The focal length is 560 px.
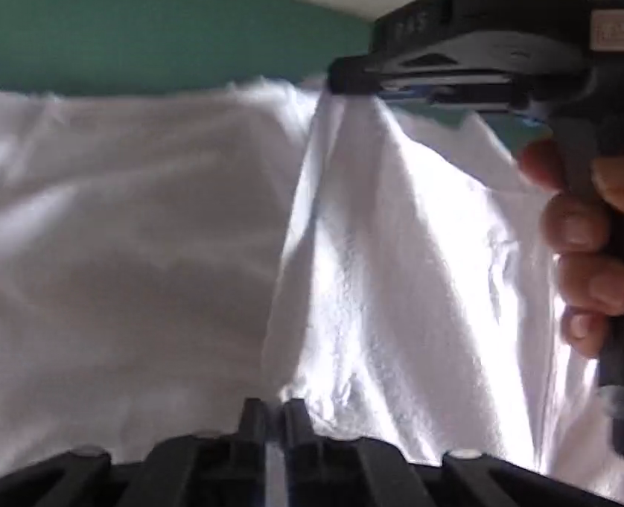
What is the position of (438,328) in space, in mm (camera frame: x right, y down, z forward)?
(45, 27, 194)

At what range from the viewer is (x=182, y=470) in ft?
0.28

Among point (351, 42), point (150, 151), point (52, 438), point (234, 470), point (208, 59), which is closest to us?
point (234, 470)

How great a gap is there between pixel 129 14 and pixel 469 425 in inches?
14.45

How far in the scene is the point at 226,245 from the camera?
0.711 feet

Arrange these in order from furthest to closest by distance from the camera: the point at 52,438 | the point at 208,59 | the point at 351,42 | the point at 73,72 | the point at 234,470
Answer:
1. the point at 351,42
2. the point at 208,59
3. the point at 73,72
4. the point at 52,438
5. the point at 234,470

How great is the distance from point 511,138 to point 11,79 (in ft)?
1.17

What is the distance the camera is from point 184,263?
20.9 cm

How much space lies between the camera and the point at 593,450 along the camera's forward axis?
201 millimetres

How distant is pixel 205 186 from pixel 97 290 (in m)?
0.07

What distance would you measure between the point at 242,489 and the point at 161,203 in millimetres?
153

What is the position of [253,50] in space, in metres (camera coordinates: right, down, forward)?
(-0.041, -0.149, 0.385)

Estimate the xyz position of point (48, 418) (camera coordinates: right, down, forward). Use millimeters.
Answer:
(-84, 53, 157)

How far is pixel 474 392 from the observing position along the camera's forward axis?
0.19 meters

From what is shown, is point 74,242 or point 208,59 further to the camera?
point 208,59

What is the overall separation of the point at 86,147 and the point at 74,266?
7.3 centimetres

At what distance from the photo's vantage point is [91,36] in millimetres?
344

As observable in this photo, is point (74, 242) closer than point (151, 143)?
Yes

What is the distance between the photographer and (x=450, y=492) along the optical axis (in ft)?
0.29

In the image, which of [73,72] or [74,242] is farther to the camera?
[73,72]

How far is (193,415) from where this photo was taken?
0.562ft

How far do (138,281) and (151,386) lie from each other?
4.4cm

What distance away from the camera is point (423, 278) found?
7.84 inches
